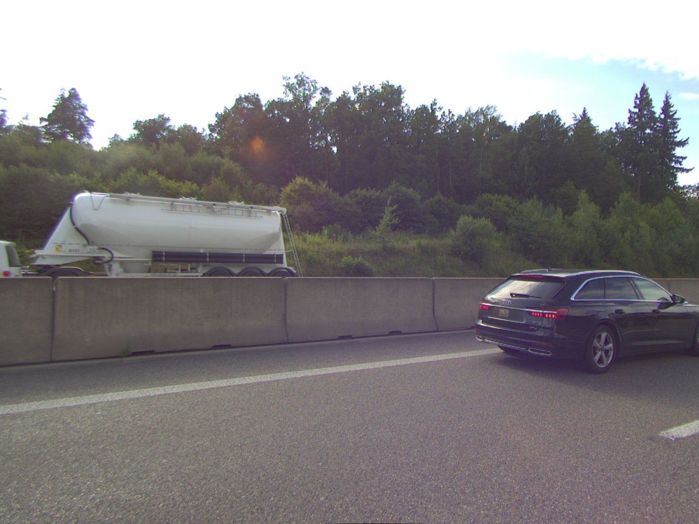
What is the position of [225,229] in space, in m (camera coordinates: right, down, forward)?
(-5.00, -1.29, 17.83)

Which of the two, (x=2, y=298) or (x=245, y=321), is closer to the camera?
(x=2, y=298)

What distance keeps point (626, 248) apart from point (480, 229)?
83.7ft

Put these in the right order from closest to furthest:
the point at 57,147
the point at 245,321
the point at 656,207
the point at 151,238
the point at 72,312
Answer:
the point at 72,312 < the point at 245,321 < the point at 151,238 < the point at 57,147 < the point at 656,207

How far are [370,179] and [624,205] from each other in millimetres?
39250

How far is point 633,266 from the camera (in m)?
51.1

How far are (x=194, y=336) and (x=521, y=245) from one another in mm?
43633

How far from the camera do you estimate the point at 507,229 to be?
52.9 meters

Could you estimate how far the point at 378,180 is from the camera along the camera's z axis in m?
68.4

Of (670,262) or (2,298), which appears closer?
(2,298)

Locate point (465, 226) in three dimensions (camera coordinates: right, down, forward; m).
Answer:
(10.80, -3.12, 39.17)

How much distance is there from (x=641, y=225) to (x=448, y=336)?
191 ft

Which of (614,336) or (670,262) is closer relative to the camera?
(614,336)

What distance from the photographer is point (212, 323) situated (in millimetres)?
7538

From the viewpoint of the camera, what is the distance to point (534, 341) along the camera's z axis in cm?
565

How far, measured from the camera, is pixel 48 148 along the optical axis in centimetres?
5511

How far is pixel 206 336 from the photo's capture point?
289 inches

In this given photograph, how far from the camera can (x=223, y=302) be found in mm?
7624

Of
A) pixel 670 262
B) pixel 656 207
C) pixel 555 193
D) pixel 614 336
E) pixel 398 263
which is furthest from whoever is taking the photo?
pixel 555 193

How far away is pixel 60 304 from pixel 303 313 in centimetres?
378

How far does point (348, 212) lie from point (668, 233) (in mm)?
46872

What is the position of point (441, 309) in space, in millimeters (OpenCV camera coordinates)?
(2156, 1056, 9859)

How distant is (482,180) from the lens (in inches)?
2869
